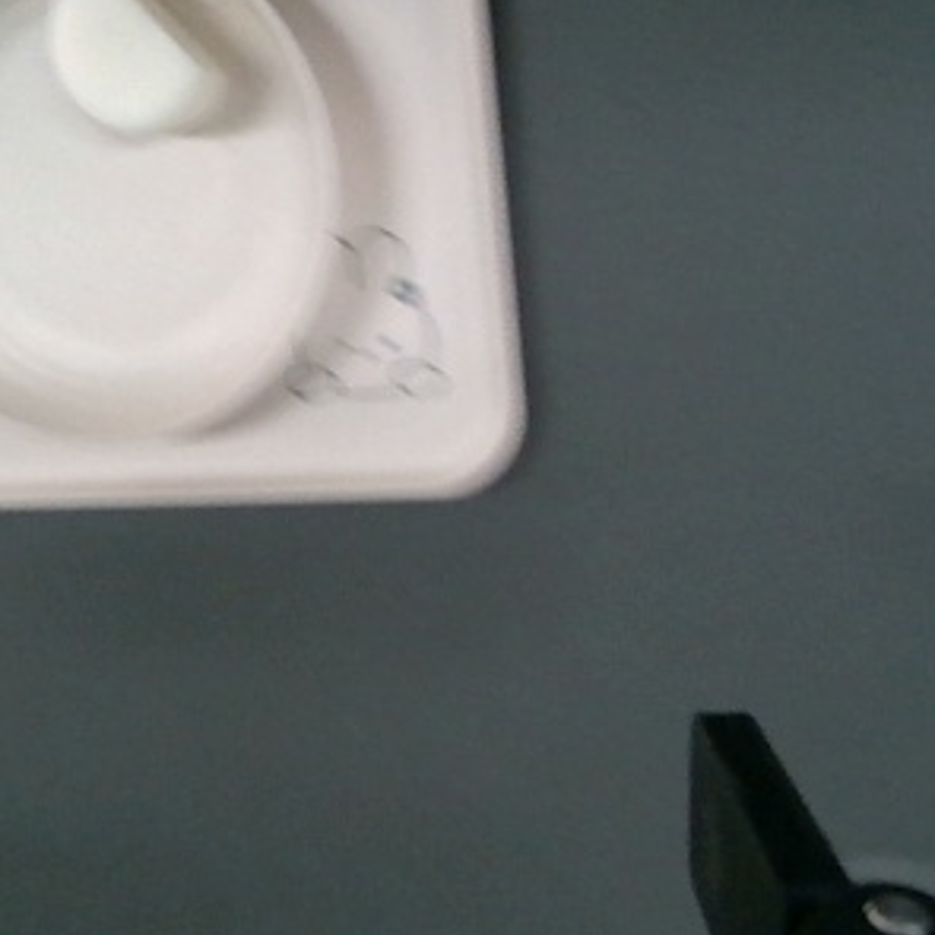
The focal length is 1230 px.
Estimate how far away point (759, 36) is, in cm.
41.0
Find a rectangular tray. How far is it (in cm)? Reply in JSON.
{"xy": [442, 131], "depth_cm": 43.5}
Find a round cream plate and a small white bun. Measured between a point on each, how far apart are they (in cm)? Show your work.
Round cream plate: pixel (80, 274), depth ≈ 47.8 cm
Small white bun: pixel (144, 49), depth ≈ 44.0 cm
Offset across the image ≈ 8.5 cm
Depth offset = 47.8 - 44.0 = 3.8 cm
Distance = √(offset across the image² + depth offset²) = √(8.5² + 3.8²) = 9.3 cm
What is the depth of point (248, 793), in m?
0.506
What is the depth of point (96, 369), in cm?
48.2
